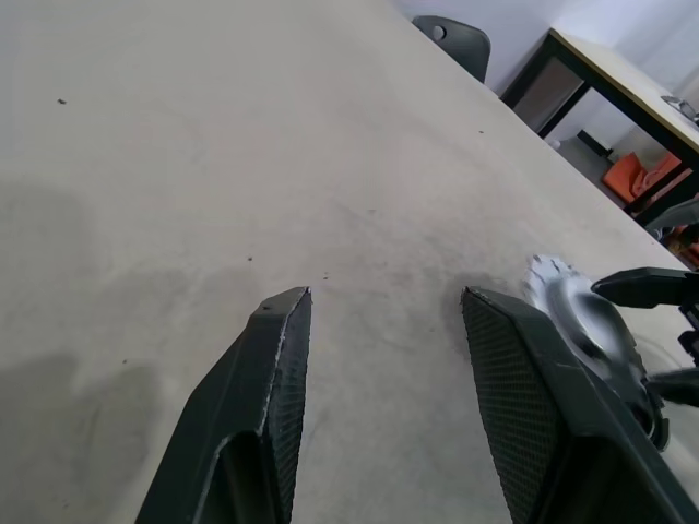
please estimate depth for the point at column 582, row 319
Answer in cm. Roughly 24.5 cm from the viewpoint.
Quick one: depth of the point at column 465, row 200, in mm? I'd say 355 mm.
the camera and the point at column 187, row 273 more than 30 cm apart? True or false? false
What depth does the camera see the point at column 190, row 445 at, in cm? Approximately 6.1 cm.
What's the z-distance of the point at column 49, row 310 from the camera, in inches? Its depth is about 5.9 in.
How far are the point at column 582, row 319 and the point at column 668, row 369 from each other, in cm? They're about 14.9 cm apart.
